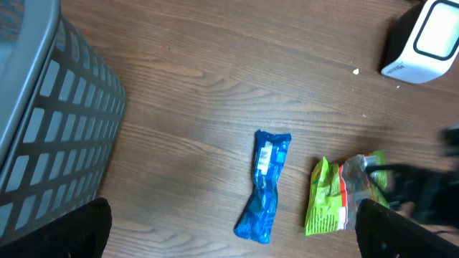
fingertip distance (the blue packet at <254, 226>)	0.32 m
